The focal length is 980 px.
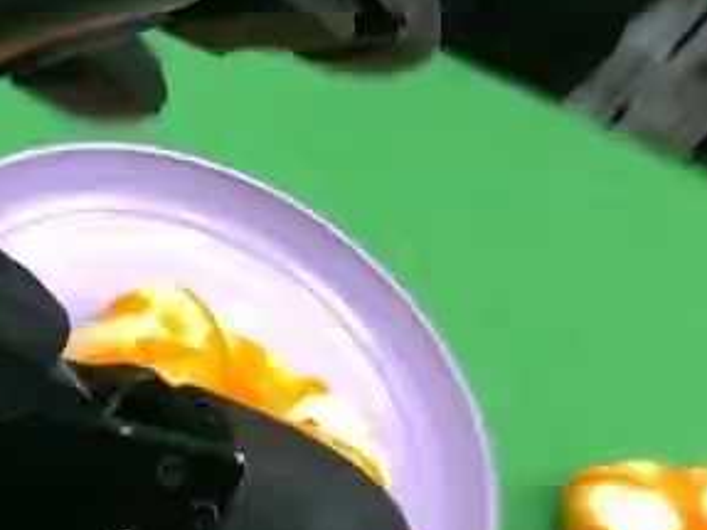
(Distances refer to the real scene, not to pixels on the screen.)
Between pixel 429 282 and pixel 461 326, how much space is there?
0.025 m

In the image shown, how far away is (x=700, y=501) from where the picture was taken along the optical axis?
362 mm

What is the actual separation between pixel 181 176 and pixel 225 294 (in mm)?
52

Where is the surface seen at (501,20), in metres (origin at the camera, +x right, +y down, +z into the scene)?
(0.152, -0.257, 1.036)

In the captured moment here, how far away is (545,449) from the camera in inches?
15.12

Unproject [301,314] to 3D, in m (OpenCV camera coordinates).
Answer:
(-0.020, 0.018, 0.358)

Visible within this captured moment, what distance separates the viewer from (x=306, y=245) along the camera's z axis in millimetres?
373

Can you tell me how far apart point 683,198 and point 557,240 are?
6.02 inches

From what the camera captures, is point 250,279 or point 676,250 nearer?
point 250,279

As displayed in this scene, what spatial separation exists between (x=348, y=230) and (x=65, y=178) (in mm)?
132

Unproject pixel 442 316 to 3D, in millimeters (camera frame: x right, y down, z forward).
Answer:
(36, 22, 412)

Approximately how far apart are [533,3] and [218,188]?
736 millimetres

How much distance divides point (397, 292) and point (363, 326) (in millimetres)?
18

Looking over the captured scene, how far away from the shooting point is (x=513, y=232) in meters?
0.489

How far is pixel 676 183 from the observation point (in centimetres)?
63.4

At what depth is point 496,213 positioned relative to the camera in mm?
495

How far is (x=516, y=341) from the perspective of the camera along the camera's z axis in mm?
426

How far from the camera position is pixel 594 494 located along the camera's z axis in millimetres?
348

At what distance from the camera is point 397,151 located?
491 millimetres
